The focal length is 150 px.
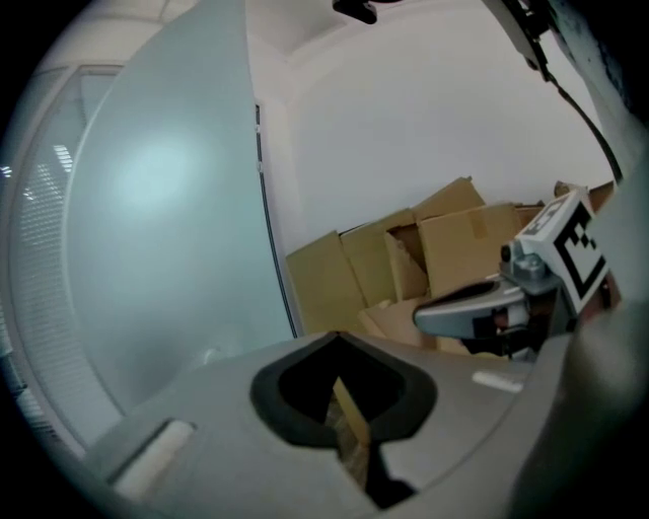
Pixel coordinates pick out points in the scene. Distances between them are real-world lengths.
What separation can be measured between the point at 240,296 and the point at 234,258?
17.7 cm

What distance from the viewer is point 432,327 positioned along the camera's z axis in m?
0.120

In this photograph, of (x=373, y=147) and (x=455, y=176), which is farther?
(x=373, y=147)

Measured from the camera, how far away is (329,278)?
63.2 cm

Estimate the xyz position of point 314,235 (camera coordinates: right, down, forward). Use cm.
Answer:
(-9.3, -12.1, 91.7)

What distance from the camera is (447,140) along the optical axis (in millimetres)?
458

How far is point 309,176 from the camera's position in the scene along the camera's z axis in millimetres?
901

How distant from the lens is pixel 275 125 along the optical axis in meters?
0.882

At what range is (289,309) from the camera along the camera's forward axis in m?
0.818

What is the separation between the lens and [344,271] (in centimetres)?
60.7

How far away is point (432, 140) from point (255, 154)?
95.1cm

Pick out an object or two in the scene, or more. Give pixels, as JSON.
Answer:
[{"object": "door", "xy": [163, 204]}]

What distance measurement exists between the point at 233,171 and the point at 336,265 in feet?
2.366

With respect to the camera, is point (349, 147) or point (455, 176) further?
point (349, 147)

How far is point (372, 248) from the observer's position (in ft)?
1.767

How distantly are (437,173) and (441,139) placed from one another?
0.171 m

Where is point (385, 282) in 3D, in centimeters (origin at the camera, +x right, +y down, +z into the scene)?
(19.5, 9.5, 51.3)

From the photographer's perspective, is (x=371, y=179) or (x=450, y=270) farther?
(x=371, y=179)
